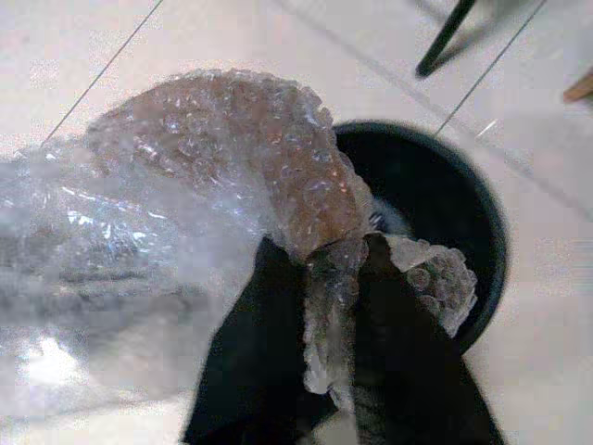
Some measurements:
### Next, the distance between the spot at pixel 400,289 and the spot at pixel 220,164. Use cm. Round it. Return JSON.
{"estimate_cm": 6}

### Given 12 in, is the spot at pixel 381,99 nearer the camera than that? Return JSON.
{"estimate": false}

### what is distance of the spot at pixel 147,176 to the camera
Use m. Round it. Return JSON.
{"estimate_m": 0.11}

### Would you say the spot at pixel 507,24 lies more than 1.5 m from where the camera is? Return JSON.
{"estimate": false}

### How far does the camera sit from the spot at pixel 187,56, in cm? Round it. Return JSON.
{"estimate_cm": 66}

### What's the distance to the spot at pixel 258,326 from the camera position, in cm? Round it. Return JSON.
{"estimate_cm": 6}

